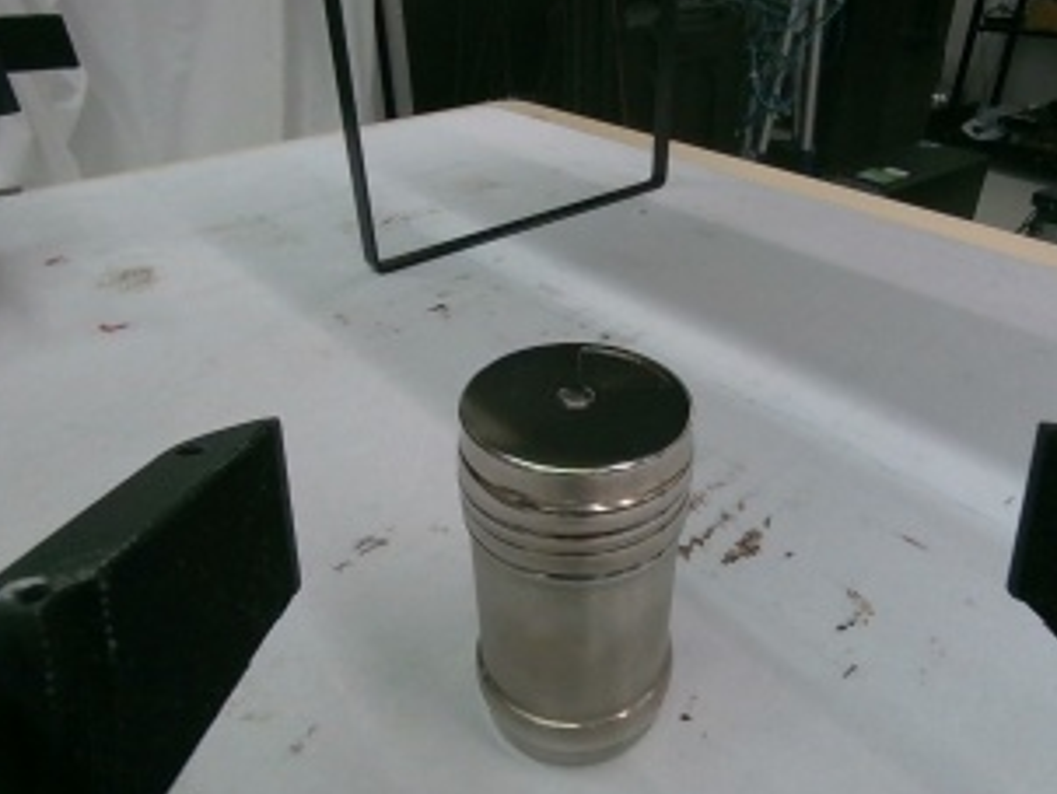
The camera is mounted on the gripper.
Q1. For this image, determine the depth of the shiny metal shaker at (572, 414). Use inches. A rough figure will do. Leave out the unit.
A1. 5

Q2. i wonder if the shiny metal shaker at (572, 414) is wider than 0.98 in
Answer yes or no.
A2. Yes.

